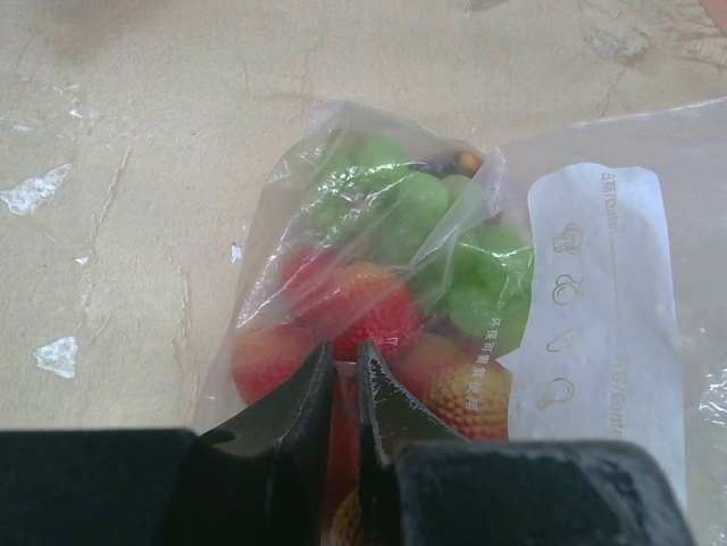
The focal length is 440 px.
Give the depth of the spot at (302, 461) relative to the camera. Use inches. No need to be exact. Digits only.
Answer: 3
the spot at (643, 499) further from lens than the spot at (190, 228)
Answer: no
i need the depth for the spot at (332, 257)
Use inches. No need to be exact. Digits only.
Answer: 7
